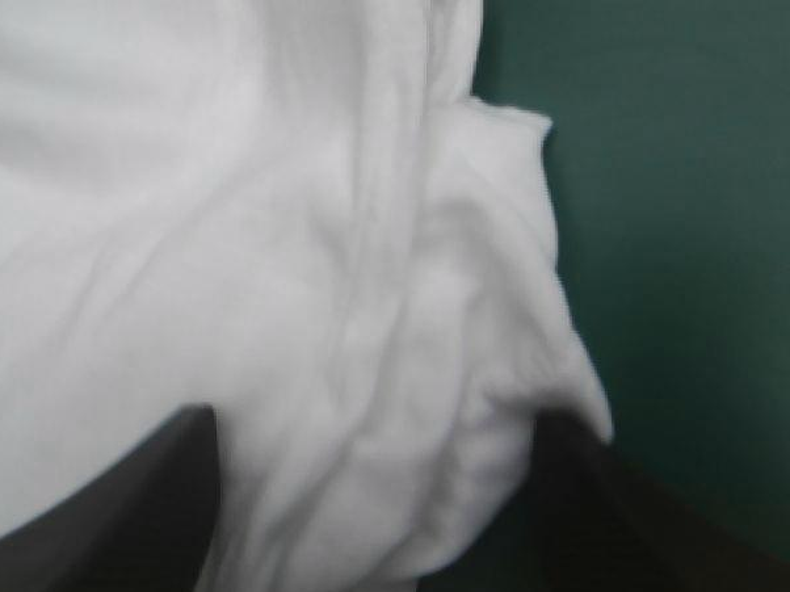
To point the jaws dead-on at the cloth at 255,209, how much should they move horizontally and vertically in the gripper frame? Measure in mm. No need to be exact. left 25 mm, then up 40 mm
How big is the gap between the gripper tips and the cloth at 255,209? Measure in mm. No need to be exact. 56 mm
